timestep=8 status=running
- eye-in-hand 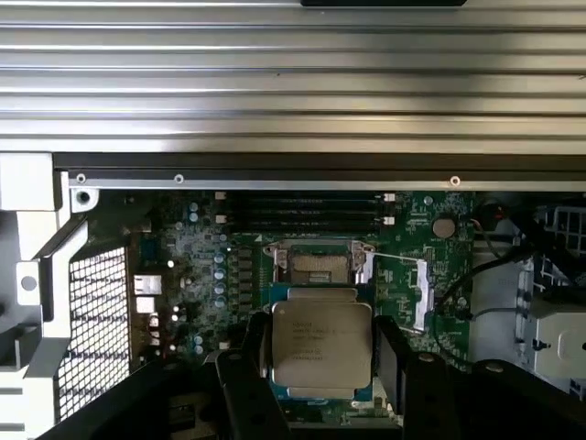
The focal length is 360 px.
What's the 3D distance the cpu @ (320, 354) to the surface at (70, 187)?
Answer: Approx. 148mm
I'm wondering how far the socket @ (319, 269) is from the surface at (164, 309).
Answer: Approx. 150mm
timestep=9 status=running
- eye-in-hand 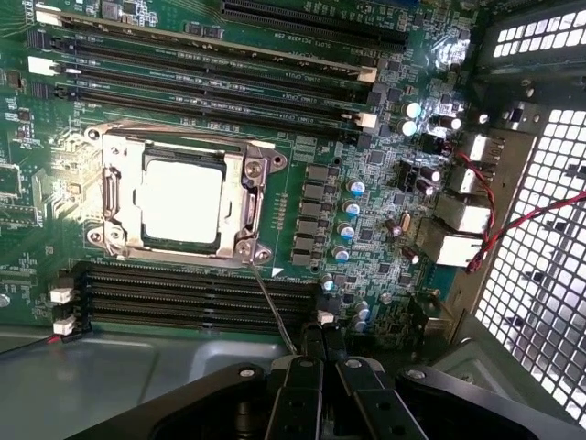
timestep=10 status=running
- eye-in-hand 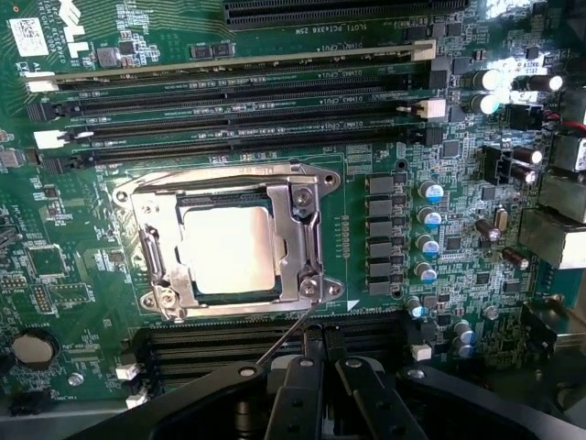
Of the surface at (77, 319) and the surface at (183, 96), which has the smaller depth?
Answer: The surface at (183, 96)
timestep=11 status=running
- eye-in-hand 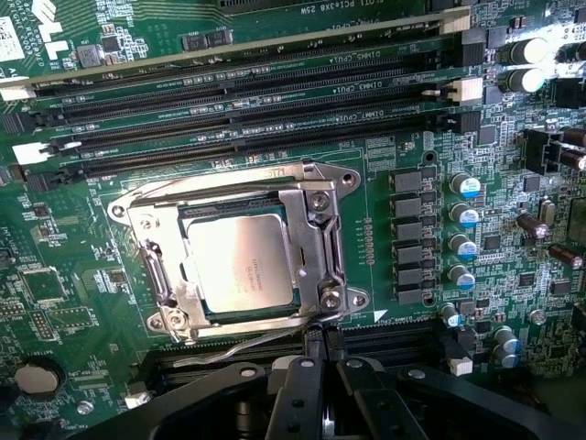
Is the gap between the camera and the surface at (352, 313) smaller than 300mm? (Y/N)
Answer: Y
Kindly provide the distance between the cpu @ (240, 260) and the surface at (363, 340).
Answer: Approx. 69mm
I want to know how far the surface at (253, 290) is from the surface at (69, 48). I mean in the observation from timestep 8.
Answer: Approx. 287mm
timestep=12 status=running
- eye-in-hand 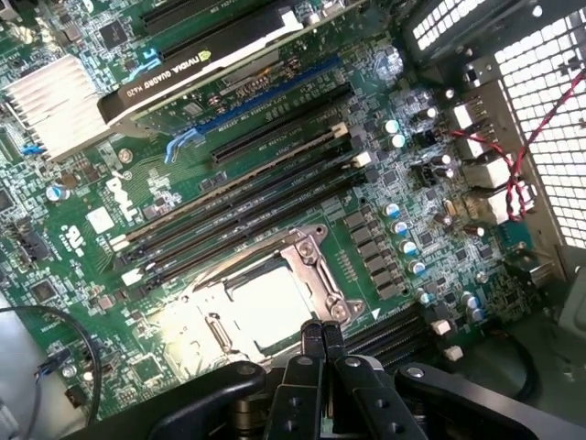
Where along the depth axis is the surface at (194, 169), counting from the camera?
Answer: Approx. 214mm
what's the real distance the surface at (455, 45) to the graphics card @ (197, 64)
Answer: Approx. 125mm
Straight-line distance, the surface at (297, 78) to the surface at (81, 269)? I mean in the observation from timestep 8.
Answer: Approx. 249mm
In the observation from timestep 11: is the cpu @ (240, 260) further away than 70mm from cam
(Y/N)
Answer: Y
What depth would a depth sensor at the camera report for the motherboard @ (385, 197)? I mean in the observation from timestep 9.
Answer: Approx. 208mm
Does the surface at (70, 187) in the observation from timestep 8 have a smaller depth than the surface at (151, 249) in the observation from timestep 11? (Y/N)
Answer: N
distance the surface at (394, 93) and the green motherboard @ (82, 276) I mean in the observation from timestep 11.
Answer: Approx. 150mm
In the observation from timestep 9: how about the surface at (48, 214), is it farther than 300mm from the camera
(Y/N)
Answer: N
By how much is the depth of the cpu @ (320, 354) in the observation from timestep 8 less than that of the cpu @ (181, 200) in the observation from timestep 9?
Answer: 44mm
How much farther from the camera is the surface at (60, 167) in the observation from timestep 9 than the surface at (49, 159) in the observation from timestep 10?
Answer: 46mm
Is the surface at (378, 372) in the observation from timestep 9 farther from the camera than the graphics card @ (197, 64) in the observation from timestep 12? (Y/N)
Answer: N
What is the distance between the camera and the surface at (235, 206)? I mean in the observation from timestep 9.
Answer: Approx. 193mm
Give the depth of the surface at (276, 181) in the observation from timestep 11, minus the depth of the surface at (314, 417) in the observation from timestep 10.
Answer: 65mm
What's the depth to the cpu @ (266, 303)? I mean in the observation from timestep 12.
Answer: Approx. 220mm
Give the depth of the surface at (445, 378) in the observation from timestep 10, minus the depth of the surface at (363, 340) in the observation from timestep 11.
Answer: -72mm
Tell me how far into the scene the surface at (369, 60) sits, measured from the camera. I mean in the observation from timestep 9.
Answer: Approx. 180mm
